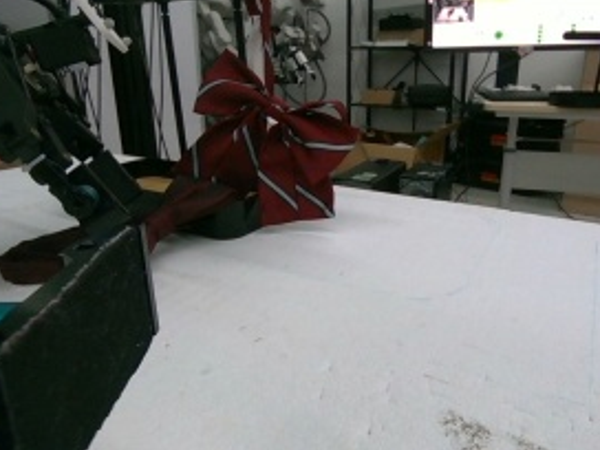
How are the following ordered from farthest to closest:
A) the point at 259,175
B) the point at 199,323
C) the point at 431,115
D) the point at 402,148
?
the point at 431,115 → the point at 402,148 → the point at 259,175 → the point at 199,323

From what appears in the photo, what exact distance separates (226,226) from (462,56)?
3.004 metres

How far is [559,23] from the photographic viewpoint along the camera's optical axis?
151.4 centimetres

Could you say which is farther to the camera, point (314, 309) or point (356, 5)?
point (356, 5)

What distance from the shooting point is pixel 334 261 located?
1.094 feet

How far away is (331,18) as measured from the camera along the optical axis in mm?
3285

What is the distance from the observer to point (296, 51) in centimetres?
303.9

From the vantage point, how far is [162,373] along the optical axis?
0.729ft

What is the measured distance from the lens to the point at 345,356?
0.230 meters

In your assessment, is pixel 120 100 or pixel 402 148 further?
pixel 402 148

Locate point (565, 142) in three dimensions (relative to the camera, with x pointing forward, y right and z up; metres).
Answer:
(2.345, 1.352, 0.421)

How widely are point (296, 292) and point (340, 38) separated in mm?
3311

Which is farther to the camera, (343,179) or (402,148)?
(402,148)

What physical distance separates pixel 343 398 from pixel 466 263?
163 mm

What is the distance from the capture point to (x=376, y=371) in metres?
0.217

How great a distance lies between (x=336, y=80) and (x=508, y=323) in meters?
3.348

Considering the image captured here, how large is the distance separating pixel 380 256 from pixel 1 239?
0.300m

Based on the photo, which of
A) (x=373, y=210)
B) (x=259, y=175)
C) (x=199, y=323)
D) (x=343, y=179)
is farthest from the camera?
(x=343, y=179)

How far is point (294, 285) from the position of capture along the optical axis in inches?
11.87

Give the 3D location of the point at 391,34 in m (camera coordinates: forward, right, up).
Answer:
(3.117, 0.607, 1.260)

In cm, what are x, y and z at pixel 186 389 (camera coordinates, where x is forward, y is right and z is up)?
(21.2, -4.9, -7.2)

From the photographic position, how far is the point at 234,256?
1.138 ft

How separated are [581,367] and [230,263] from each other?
22.0cm
